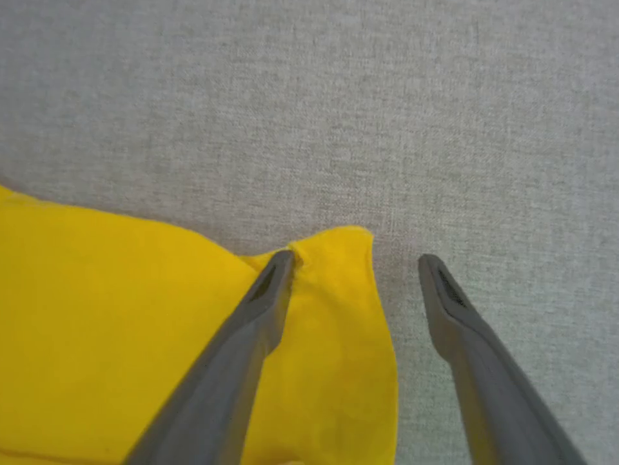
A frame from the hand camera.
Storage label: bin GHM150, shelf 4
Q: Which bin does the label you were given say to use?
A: The label says to use bin GHM150.
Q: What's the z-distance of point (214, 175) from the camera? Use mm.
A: The depth is 118 mm.
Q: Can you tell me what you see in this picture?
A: I see a piece of yellow fabric lying on a plain grey surface, with my two dark gripper fingers reaching in from the bottom.
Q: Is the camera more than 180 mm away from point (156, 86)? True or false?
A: False.
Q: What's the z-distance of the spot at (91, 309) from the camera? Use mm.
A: About 117 mm from the camera.
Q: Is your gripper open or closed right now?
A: My gripper is open.
